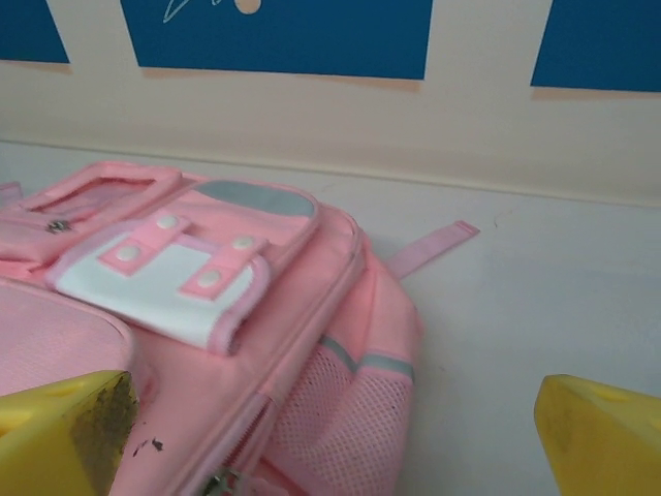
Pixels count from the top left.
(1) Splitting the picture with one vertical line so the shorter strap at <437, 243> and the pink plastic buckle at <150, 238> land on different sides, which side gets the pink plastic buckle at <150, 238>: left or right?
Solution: left
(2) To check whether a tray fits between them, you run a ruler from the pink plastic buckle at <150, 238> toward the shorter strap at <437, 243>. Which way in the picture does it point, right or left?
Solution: right
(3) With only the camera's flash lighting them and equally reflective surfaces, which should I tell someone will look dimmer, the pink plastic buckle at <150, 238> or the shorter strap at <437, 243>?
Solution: the shorter strap
